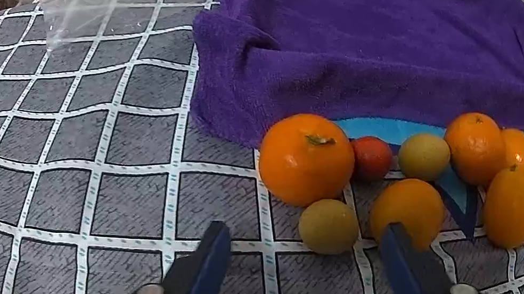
[request] Not the length, the width: how wide is the large orange at x=306, y=153? Answer in a sentence.
[reply] To fit around the large orange at x=306, y=153, the fingers should spread 4.0 centimetres.
[request] Teleop here, how wide is the small yellow-brown round fruit at x=327, y=223 so I can set the jaws? Answer in a sentence.
[reply] The small yellow-brown round fruit at x=327, y=223 is roughly 2.4 centimetres across.
[request] The purple towel at x=321, y=29 is how far from the camera? Answer in a sentence.
[reply] The purple towel at x=321, y=29 lies at roughly 23.6 centimetres from the camera.
[request] Out of the small yellow-brown round fruit at x=327, y=223 and the red tomato at x=371, y=151, which one is the farther away? Answer in a sentence.
[reply] Of the two, the small yellow-brown round fruit at x=327, y=223 and the red tomato at x=371, y=151, the farther is the red tomato.
[request] Compute the depth of the large orange at x=306, y=153 in camera coordinates. Answer in a sentence.
[reply] The large orange at x=306, y=153 lies at roughly 13.0 centimetres from the camera.
